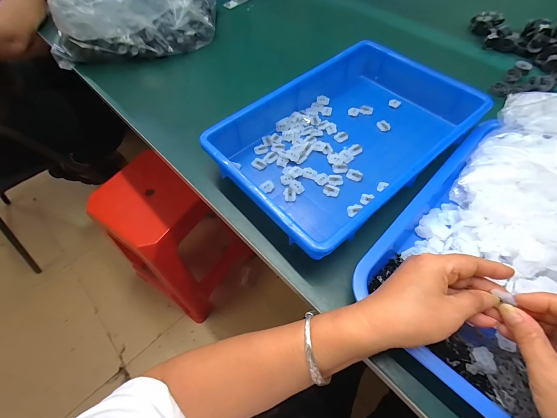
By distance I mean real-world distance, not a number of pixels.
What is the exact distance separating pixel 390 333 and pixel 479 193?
231 mm

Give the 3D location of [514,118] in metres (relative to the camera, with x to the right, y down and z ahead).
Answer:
(0.341, -0.130, 0.414)

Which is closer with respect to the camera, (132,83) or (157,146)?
(157,146)

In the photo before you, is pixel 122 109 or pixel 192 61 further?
pixel 192 61

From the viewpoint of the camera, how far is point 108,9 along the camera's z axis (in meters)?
0.526

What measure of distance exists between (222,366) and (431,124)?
18.50 inches

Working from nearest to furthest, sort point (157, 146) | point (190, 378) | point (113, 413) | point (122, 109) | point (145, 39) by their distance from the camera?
point (113, 413) < point (190, 378) < point (157, 146) < point (122, 109) < point (145, 39)

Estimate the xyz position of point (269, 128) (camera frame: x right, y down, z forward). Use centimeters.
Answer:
(-1.6, -13.6, 48.4)

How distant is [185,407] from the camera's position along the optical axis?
26.5cm

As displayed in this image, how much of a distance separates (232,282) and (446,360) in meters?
0.841

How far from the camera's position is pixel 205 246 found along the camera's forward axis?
1.141m

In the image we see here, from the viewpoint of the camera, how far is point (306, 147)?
1.495ft

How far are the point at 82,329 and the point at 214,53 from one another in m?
1.104

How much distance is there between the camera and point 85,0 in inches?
22.07

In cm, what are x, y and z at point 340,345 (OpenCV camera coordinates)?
(5.3, 11.7, 24.6)

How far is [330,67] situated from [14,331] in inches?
56.82

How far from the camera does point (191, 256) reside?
1.127 metres

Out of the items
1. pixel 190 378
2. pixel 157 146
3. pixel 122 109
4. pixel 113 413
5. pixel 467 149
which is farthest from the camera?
pixel 122 109

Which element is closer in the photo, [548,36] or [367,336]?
[367,336]

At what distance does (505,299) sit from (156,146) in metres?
0.509

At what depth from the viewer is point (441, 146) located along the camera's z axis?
43.1cm

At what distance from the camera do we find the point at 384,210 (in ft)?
1.276

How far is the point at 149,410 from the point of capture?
0.239 meters
